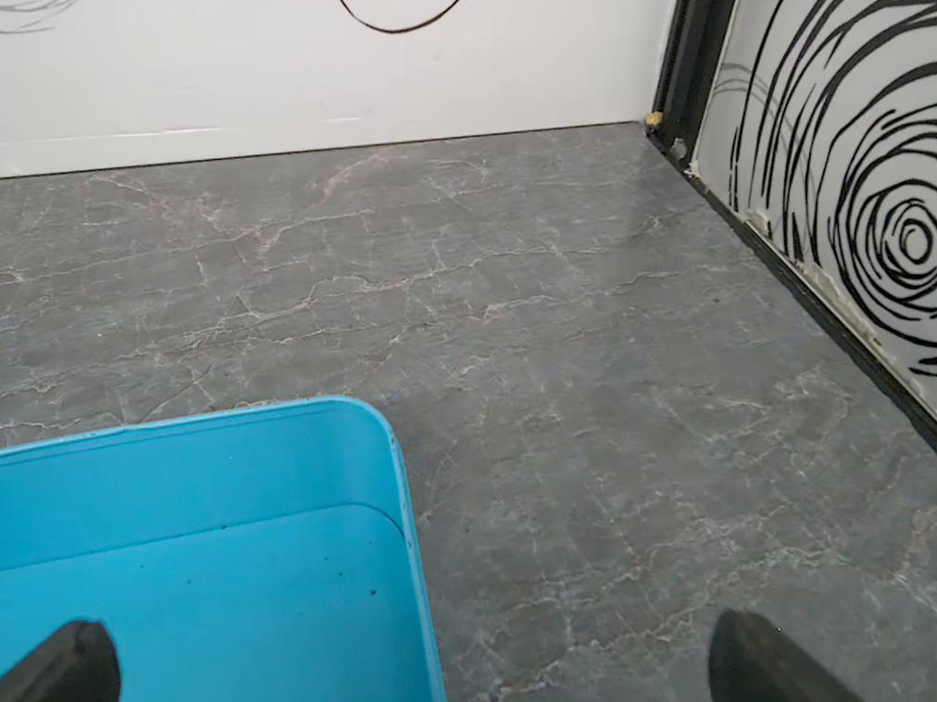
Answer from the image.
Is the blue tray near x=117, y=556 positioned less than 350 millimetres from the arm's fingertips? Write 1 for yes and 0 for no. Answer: 1
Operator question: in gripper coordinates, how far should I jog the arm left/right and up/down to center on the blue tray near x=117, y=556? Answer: 99 millimetres to the left, then 87 millimetres down
